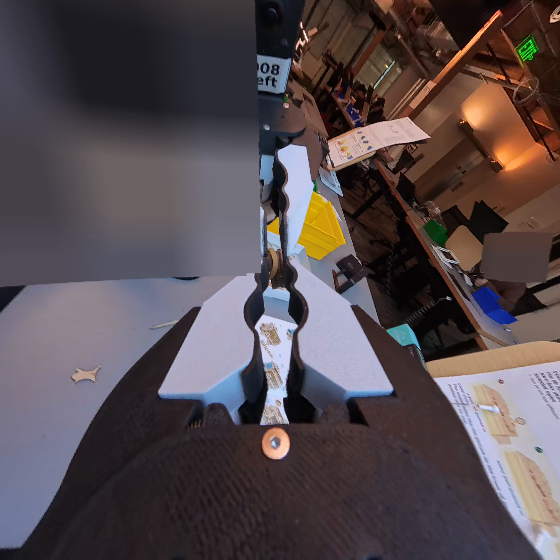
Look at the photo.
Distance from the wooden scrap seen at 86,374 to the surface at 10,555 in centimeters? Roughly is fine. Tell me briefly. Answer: Roughly 14 cm.
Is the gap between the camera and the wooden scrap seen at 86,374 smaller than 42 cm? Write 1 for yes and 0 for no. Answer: 1
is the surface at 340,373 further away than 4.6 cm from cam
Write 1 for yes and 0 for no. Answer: 1
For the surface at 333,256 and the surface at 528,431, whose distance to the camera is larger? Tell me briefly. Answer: I think the surface at 333,256.
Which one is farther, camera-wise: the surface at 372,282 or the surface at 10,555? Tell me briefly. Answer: That's the surface at 372,282.
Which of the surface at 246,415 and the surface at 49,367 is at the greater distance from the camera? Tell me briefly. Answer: Probably the surface at 246,415.
